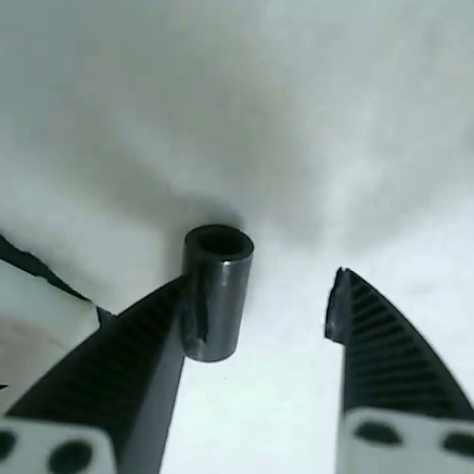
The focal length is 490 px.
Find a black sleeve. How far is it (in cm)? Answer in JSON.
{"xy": [219, 291], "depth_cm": 12.1}
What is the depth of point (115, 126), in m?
0.120
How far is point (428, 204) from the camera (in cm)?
12.1
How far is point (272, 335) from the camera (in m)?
0.150
